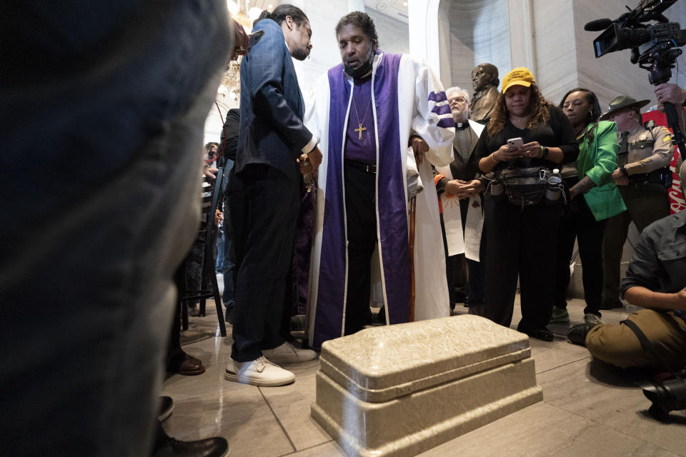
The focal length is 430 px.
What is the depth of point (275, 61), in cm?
196.1
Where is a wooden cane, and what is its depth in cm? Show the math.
Position in the image: (412, 258)
Endpoints: (411, 320), (412, 198)
Apparent size = sqrt((412 - 411)**2 + (320 - 198)**2) = 122 px
Real size ~ 68.9 cm
Distance = focal length * real size / apparent size = 430 * 68.9 / 122 = 242.8 cm
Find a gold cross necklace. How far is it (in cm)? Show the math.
Position in the image: (357, 116)
Endpoints: (360, 139), (361, 89)
Apparent size = sqrt((361 - 360)**2 + (139 - 89)**2) = 50 px
Real size ~ 28.3 cm
Distance = focal length * real size / apparent size = 430 * 28.3 / 50 = 243.4 cm
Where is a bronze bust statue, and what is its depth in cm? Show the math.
Position in the image: (484, 91)
Endpoints: (480, 122), (487, 63)
Apparent size = sqrt((487 - 480)**2 + (122 - 63)**2) = 59 px
Real size ~ 50.4 cm
Distance = focal length * real size / apparent size = 430 * 50.4 / 59 = 367.3 cm
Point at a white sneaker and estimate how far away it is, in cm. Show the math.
Position in the image: (258, 373)
Endpoints: (226, 370), (294, 377)
Apparent size = sqrt((294 - 226)**2 + (377 - 370)**2) = 68 px
Real size ~ 30.5 cm
Distance = focal length * real size / apparent size = 430 * 30.5 / 68 = 192.9 cm
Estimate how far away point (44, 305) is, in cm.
56.0
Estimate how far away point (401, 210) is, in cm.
233.7
